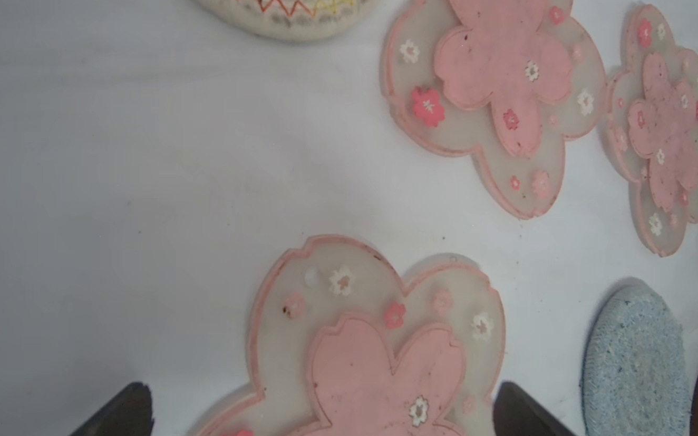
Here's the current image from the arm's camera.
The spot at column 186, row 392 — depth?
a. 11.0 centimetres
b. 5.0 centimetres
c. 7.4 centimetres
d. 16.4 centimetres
a. 11.0 centimetres
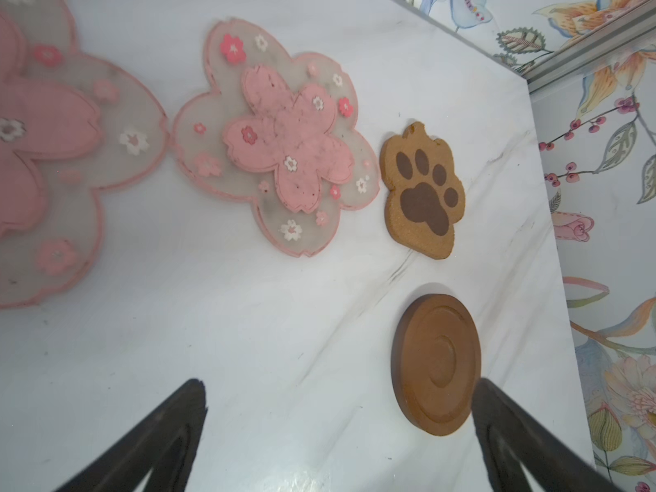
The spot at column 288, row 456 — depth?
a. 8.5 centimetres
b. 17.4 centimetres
b. 17.4 centimetres
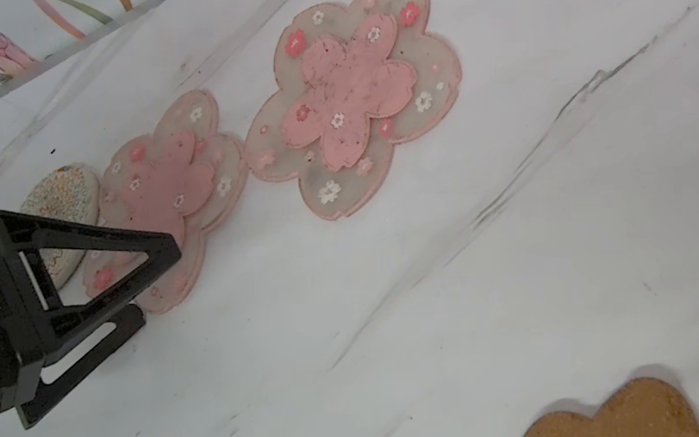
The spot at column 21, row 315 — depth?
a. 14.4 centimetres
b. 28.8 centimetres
b. 28.8 centimetres
